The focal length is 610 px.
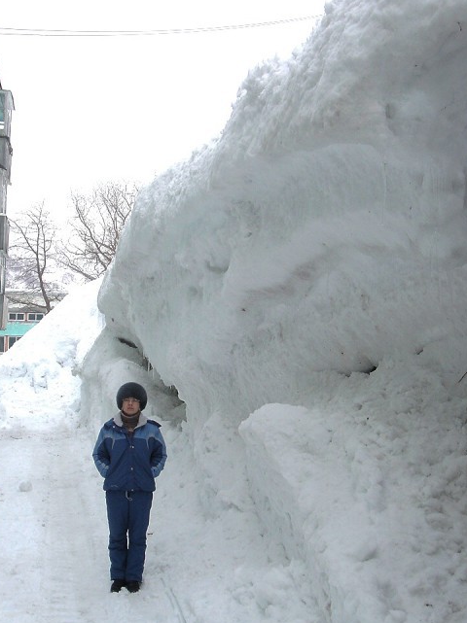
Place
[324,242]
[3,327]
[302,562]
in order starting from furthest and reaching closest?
[3,327]
[324,242]
[302,562]

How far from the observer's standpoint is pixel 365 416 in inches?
164

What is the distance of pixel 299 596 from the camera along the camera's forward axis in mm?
3471

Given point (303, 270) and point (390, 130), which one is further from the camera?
point (303, 270)

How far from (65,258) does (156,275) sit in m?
32.6

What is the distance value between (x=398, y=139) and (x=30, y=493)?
5.89 m

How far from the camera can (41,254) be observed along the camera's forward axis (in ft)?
136

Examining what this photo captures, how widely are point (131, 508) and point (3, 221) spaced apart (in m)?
17.6

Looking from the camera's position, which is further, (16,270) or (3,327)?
(16,270)

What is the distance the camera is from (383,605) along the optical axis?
2.82 meters

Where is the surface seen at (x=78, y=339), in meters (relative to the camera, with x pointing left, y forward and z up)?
(5.30, 20.44, -0.97)

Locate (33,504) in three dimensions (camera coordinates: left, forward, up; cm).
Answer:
(224, 656, -216)

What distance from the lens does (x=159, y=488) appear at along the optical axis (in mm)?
6684

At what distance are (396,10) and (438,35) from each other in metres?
0.29

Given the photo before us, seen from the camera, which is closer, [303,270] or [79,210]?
[303,270]

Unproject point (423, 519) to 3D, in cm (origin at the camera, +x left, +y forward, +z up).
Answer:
(-104, 329, -114)

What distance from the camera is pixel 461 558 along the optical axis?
3.08 metres

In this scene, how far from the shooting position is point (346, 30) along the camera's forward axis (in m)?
3.47

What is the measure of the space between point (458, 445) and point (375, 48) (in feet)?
7.43

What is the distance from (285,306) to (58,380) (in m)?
13.8

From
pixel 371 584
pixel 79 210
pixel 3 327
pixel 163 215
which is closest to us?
pixel 371 584

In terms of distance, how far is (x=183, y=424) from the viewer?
7.91 m

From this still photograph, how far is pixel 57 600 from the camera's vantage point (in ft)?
13.3
